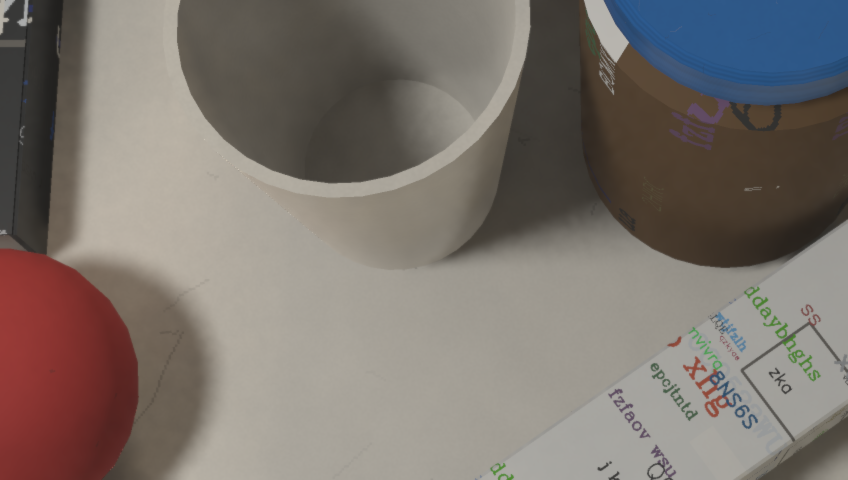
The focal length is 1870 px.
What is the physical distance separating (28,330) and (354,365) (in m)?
0.09

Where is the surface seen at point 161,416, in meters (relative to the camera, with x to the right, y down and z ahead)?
(-0.068, 0.046, 0.482)

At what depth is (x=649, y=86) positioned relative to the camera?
37.0 cm

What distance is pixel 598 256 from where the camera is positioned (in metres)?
0.48

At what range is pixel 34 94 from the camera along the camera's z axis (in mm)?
487

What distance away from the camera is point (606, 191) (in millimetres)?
466

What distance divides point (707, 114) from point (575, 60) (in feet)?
0.44

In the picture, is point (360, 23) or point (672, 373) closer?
point (672, 373)

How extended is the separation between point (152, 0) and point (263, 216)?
7.0 cm

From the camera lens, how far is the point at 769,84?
1.147 feet

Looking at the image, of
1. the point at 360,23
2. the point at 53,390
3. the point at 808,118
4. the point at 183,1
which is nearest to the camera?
the point at 808,118

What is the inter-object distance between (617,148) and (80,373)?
0.13 m

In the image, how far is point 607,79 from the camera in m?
0.39

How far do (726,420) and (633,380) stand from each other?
2.3 cm

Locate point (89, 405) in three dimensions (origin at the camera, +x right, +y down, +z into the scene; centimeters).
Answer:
(-7.8, 3.8, 43.4)

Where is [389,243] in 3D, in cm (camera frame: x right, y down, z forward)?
(-0.8, 0.1, 44.2)

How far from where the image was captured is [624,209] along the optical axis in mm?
462

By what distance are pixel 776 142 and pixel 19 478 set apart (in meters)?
0.19

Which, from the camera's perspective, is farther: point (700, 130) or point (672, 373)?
point (672, 373)

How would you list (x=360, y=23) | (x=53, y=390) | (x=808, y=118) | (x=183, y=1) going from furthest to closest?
(x=360, y=23) > (x=53, y=390) > (x=183, y=1) > (x=808, y=118)

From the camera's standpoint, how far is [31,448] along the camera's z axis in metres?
0.43

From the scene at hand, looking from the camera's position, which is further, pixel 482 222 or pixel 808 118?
pixel 482 222

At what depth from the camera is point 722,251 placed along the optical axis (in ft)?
1.50
